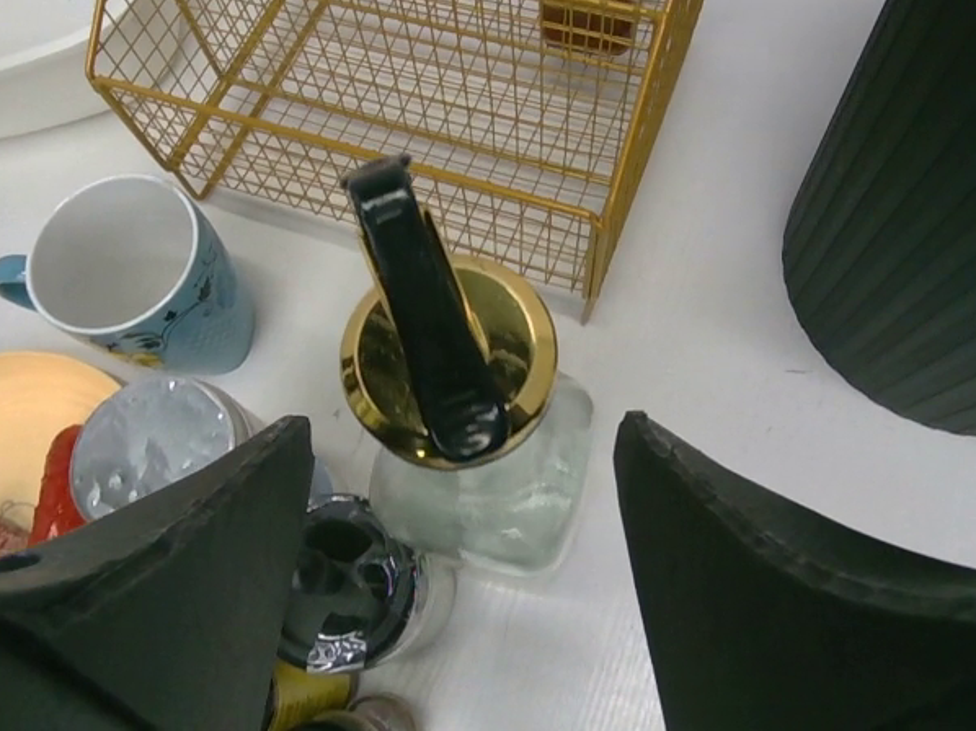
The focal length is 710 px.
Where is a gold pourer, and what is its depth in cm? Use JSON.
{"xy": [446, 351], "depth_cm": 8.4}
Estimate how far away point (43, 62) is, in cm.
40.0
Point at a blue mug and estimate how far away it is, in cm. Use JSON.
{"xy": [129, 281], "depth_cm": 36.9}
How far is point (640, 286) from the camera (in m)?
0.395
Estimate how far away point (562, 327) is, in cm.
39.1
